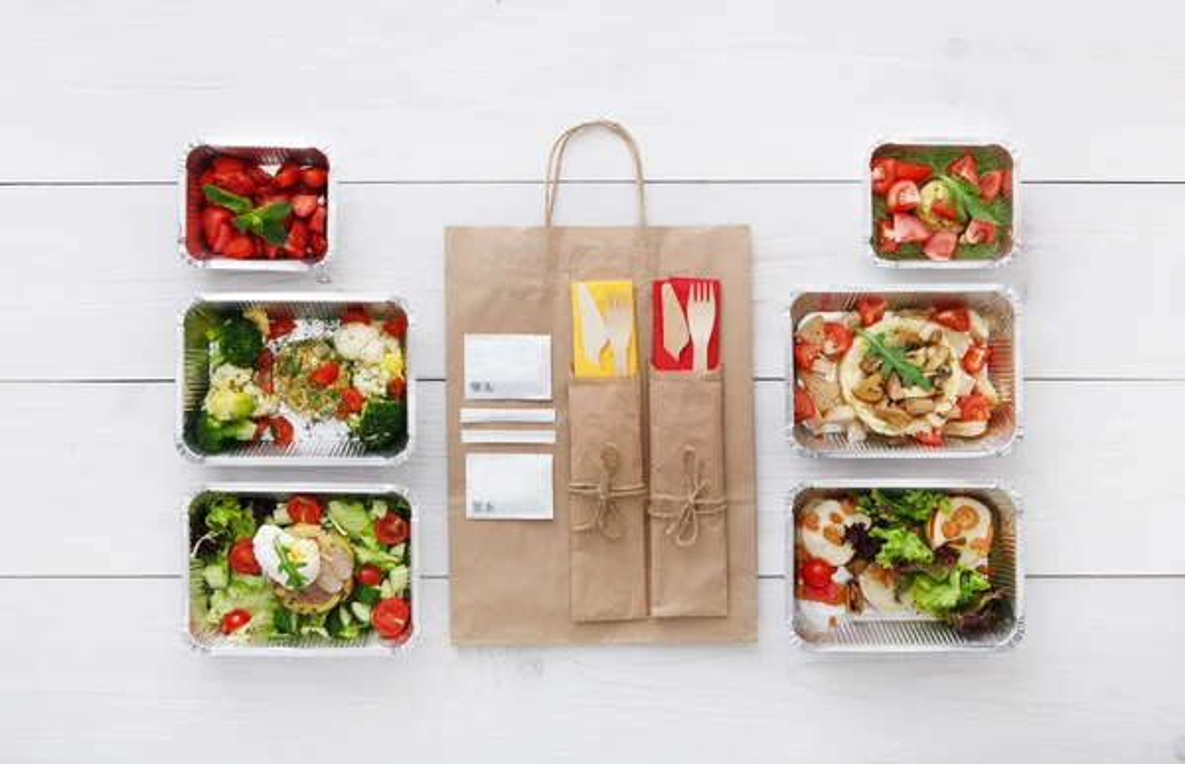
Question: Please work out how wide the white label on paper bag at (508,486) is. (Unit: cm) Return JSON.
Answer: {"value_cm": 7.9}

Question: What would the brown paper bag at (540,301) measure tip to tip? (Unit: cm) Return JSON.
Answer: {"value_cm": 48.3}

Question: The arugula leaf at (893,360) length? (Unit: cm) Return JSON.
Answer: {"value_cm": 8.4}

